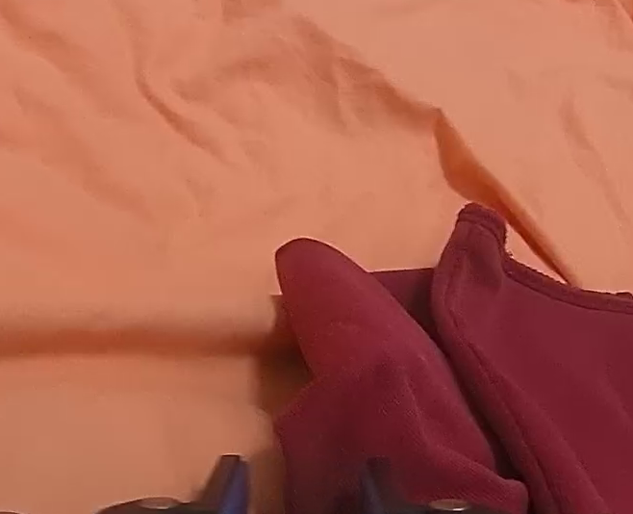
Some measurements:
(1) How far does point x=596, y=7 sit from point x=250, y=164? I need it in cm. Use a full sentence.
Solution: Measured in 3D, the distance from point x=250, y=164 to point x=596, y=7 is 60.0 cm.
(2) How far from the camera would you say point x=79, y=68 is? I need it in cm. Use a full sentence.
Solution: The image puts point x=79, y=68 at a depth of 31.8 cm.
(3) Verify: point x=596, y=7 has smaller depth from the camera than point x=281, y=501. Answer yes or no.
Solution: No
